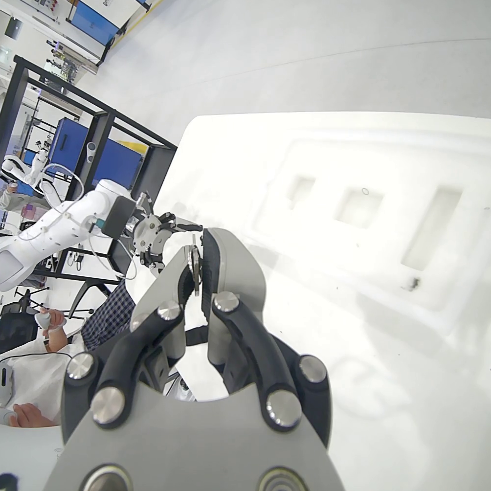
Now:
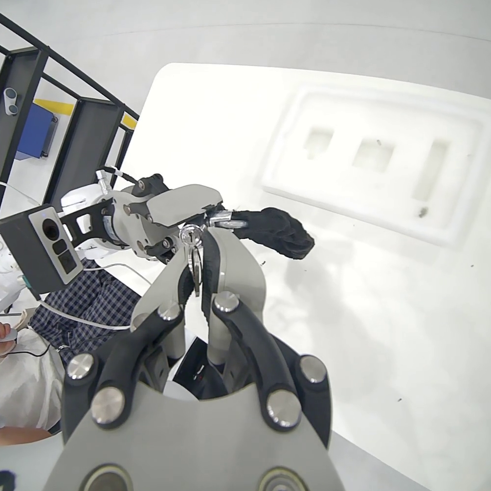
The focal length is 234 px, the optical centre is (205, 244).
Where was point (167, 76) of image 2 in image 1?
[193, 128]
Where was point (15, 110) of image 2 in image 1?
[91, 159]
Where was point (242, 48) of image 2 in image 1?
[299, 84]
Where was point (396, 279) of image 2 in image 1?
[379, 365]
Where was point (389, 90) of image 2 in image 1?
[385, 128]
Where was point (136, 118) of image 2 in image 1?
hidden
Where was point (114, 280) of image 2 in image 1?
hidden
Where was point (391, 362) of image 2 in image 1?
[359, 472]
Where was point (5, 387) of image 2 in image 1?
[46, 378]
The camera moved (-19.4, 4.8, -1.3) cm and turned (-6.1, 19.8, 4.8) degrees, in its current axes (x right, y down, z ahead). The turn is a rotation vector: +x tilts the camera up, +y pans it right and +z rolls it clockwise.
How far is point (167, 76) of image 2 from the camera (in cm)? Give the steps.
Match in image 1: (193, 128)
Lens distortion: too large to triangulate
Estimated depth ~ 61.8 cm
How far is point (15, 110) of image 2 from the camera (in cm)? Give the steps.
Match in image 1: (91, 159)
Lens distortion: too large to triangulate
Estimated depth ~ 76.8 cm
